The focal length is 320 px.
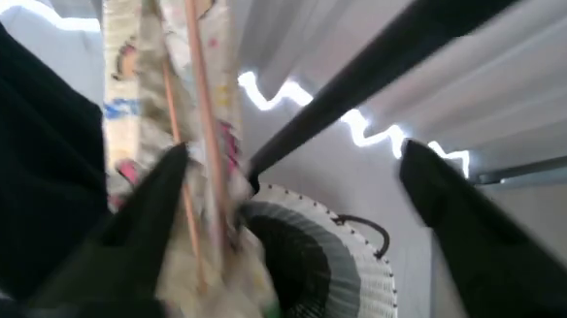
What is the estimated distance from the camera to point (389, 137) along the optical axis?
134.1cm

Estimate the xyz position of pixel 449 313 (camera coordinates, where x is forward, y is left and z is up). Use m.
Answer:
(1.188, -0.622, -0.583)

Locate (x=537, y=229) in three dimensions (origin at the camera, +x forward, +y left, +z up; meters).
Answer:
(1.037, -0.827, -0.230)

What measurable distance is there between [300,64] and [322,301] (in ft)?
2.560

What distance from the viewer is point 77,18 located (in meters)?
1.056

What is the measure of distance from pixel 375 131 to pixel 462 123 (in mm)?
319

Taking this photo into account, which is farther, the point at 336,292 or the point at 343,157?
the point at 343,157

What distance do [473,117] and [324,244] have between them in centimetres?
68.7

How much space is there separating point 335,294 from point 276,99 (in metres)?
0.715

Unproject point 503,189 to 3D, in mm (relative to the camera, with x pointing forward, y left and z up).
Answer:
(1162, -805, -112)

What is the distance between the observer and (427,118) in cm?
118.2

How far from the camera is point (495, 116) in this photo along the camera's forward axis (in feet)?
3.476

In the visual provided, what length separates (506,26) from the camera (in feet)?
2.353

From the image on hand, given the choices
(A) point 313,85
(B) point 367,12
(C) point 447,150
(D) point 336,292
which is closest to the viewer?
(B) point 367,12

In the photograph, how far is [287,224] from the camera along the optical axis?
0.967 metres

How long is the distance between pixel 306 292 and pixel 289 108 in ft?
2.209

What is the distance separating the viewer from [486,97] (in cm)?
97.9

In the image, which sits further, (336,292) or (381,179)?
(381,179)

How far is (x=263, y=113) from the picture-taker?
3.901ft

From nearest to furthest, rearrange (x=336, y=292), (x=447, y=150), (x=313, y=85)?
(x=336, y=292) < (x=313, y=85) < (x=447, y=150)

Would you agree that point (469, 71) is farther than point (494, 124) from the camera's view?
No

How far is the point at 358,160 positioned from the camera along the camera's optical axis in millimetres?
1292

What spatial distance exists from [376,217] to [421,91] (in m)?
0.519
